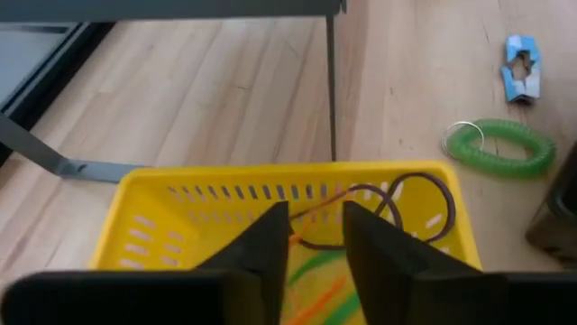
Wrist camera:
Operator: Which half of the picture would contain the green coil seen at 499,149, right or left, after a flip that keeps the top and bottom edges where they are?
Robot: left
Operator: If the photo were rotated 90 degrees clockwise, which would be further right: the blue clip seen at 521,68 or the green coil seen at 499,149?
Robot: the blue clip
